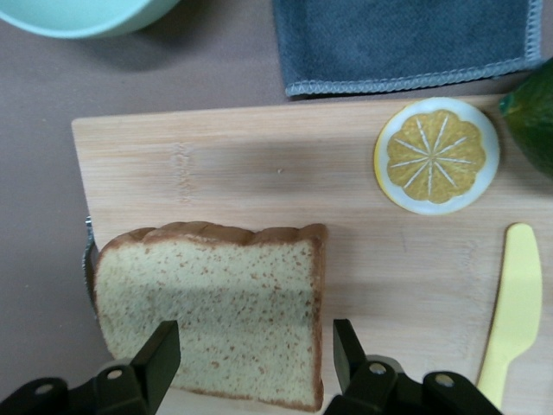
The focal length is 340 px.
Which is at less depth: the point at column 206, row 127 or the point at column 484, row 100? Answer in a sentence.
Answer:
Of the point at column 484, row 100 and the point at column 206, row 127, the one nearer the lens is the point at column 484, row 100.
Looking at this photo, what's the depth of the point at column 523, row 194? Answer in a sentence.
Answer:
From where the picture was taken, the point at column 523, row 194 is about 0.164 m away.
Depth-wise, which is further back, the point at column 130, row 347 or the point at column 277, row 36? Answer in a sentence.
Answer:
Ranking the point at column 130, row 347 and the point at column 277, row 36 by depth, the farther comes out as the point at column 130, row 347.
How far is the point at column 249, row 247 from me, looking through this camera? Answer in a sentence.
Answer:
The distance from the camera to the point at column 249, row 247 is 0.181 m.
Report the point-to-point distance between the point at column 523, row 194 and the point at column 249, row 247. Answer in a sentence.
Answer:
The real-world distance between the point at column 523, row 194 and the point at column 249, row 247 is approximately 0.141 m.
